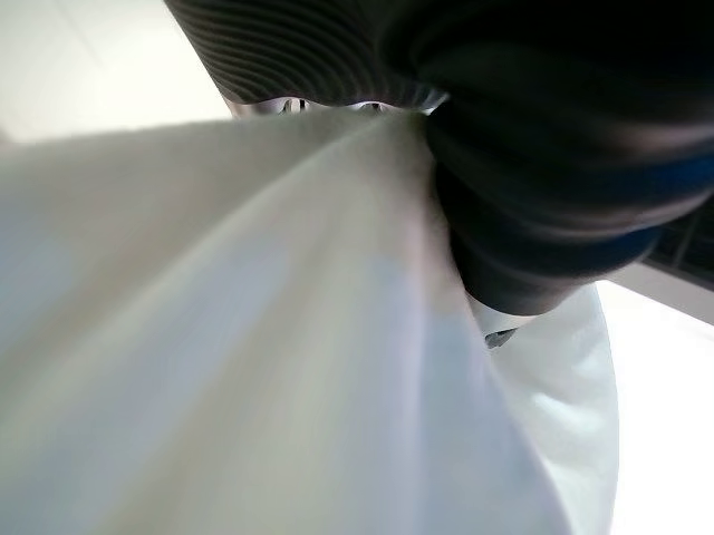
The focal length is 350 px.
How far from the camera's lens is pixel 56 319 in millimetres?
90

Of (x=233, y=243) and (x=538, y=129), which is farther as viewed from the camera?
(x=233, y=243)

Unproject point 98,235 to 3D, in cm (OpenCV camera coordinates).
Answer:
(-7.5, -1.5, 9.6)

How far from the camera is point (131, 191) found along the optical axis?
100mm

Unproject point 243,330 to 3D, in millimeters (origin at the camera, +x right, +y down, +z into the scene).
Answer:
(-34, 12, 95)

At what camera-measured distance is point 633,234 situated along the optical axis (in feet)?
0.262

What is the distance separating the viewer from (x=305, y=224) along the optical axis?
9.9cm

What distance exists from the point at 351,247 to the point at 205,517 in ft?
0.258

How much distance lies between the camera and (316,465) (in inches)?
3.63

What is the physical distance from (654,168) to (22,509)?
0.496 ft

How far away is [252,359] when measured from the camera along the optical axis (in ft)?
0.311

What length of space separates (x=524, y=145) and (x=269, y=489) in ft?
0.332

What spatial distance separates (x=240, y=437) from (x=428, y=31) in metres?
0.102

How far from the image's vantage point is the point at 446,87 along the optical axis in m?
0.070

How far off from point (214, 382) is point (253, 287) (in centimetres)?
2.8

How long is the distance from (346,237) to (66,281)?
0.249 ft

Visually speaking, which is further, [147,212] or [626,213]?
[147,212]

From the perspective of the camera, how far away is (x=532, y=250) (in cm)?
8.7

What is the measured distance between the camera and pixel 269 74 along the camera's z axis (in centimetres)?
8.8

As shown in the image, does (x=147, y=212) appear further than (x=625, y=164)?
Yes

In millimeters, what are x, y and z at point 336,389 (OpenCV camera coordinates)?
(-9, 28, 96)
